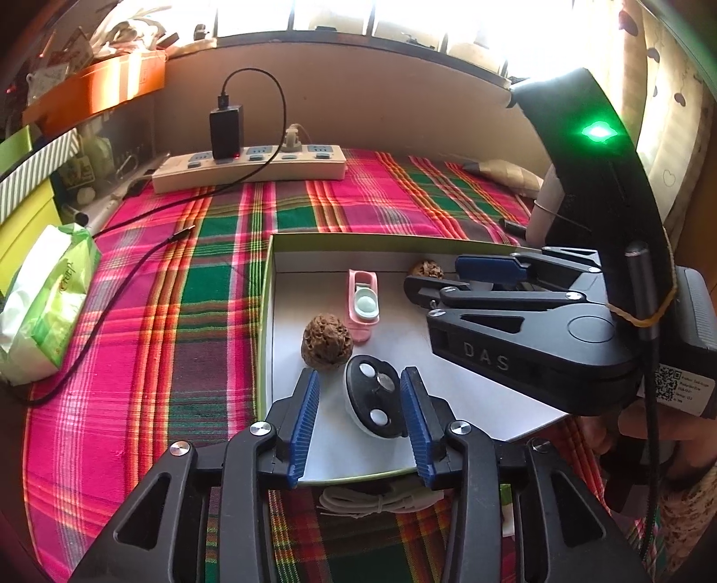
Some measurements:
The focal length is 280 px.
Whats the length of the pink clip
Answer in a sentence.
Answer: Based on the photo, the length of the pink clip is estimated at 1.8 inches.
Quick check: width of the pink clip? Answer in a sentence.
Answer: The span of the pink clip from edge to edge is 0.7 inches.
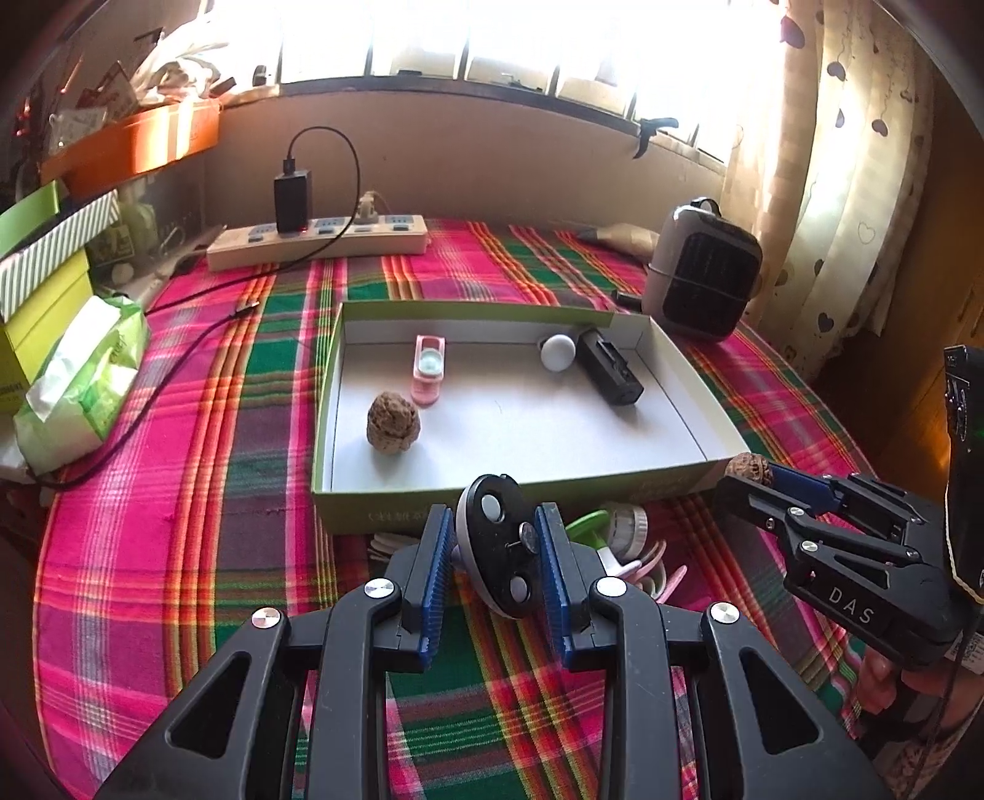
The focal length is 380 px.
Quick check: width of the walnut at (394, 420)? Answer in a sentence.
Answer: The span of the walnut at (394, 420) from edge to edge is 1.0 inches.
